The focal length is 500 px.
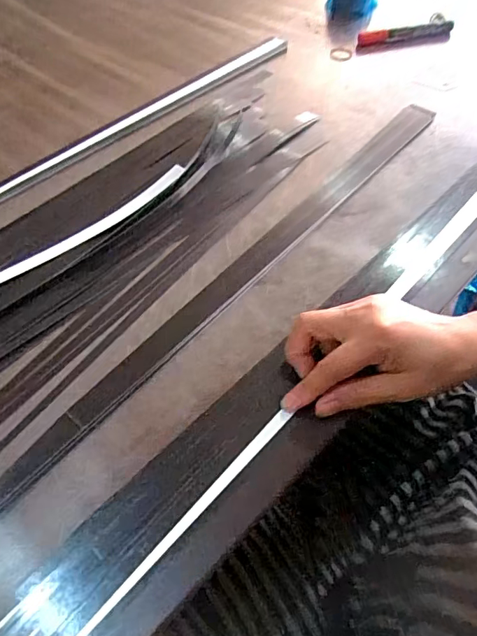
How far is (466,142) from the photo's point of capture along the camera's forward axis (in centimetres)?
54.6

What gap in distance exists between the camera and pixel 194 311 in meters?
0.410

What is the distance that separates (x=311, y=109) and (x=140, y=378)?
15.34 inches

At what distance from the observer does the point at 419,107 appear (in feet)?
1.898

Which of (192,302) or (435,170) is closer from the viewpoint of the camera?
(192,302)

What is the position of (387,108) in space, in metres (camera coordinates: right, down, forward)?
(0.174, -0.245, 0.588)

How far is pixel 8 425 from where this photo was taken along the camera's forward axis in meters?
0.351

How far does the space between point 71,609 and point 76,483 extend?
7.3cm

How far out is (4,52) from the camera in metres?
0.719

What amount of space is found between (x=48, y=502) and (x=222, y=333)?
0.558ft

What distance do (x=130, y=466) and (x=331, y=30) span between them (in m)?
0.673

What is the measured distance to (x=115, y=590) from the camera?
288 mm

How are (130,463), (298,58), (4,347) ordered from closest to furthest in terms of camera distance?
(130,463), (4,347), (298,58)

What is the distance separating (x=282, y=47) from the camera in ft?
2.218

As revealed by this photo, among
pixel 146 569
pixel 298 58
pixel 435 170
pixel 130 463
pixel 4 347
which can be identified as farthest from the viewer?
pixel 298 58

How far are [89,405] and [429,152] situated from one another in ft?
1.408

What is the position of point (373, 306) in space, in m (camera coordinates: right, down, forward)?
(0.094, -0.008, 0.352)

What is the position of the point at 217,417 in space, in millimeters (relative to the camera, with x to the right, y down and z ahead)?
(-15, 70, 355)

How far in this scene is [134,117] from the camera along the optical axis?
0.575 metres

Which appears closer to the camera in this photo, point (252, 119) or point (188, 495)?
point (188, 495)

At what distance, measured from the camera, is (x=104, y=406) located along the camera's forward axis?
0.359 meters

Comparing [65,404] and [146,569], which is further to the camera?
[65,404]

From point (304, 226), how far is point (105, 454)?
0.265 m
